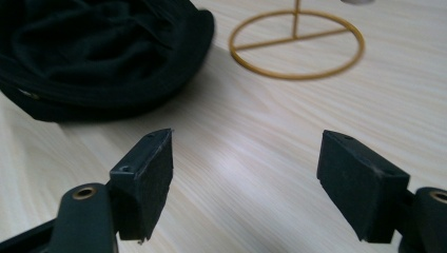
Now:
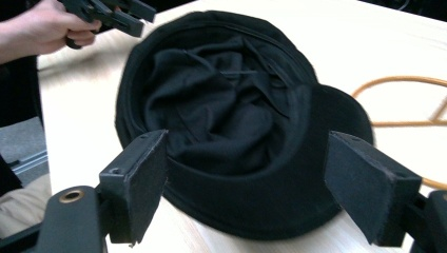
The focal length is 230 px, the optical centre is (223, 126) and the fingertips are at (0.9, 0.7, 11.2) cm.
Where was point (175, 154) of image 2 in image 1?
[46, 75]
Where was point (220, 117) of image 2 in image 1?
[102, 51]
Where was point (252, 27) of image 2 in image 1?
out of view
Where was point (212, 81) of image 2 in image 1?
[88, 17]
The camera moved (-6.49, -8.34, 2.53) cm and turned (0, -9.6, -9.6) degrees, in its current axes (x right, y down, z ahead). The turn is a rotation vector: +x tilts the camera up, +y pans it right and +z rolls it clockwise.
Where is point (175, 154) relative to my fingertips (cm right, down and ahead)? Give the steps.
In image 1: (46, 75)
Lens distortion: small
Corrected for the turn = (46, 75) rotated by (0, 9.6, 9.6) degrees = (110, 57)
Disparity in y = 57 − 154 = -97 px
Pixels from centre = 57 − 126 = -69 px
Depth = (focal length × move down − pixels from centre × move ahead) ÷ disparity = (230 × (-8.34) − (-69) × 2.53) ÷ (-97) = (-1918.2 − (-174.57)) ÷ (-97) = -1743.63 ÷ (-97) = 18.0 cm
Right of the camera = (x − centre x) × depth ÷ focal length = (175 − 223) × 18.0 ÷ 230 = -3.8 cm
Down from the camera = (y − centre y) × depth ÷ focal length = (154 − 126) × 18.0 ÷ 230 = 2.2 cm
From the fingertips = (right, down, depth) − fingertips = (-3.8, 2.2, 18.0) − (0.9, 0.7, 11.2) = (-4.7, 1.5, 6.8) cm
Between the fingers? no
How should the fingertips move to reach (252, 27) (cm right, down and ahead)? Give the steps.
In image 1: out of view, so can't triangulate
Depth ≈ 28.3 cm
Right of the camera = (x − centre x) × depth ÷ focal length = (252 − 223) × 28.3 ÷ 230 = 3.6 cm
Down from the camera = (y − centre y) × depth ÷ focal length = (27 − 126) × 28.3 ÷ 230 = -12.2 cm
From the fingertips = (right, down, depth) − fingertips = (3.6, -12.2, 28.3) − (0.9, 0.7, 11.2) = (2.7, -12.9, 17.1) cm
Between the fingers? no
